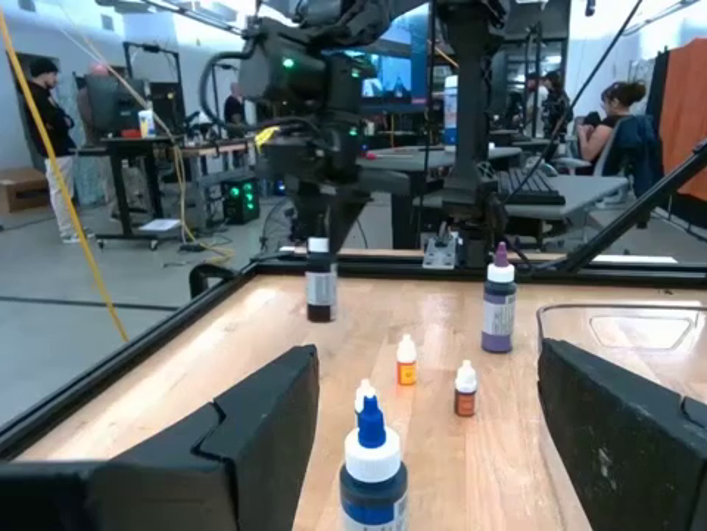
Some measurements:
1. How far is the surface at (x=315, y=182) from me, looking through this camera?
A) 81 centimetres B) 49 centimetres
B
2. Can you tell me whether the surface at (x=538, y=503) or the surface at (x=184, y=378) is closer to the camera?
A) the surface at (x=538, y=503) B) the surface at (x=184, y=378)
A
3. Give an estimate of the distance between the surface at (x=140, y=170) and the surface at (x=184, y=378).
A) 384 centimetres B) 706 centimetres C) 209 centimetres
A
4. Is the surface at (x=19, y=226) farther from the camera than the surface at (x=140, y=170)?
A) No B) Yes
B
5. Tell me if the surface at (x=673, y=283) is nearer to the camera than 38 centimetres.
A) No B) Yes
A
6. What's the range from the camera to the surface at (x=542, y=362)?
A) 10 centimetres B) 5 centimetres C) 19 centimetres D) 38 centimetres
A
